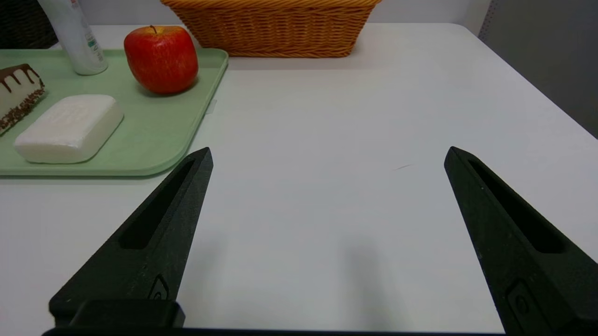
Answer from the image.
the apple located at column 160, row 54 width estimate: 7 cm
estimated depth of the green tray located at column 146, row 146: 29 cm
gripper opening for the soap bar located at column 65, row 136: 9 cm
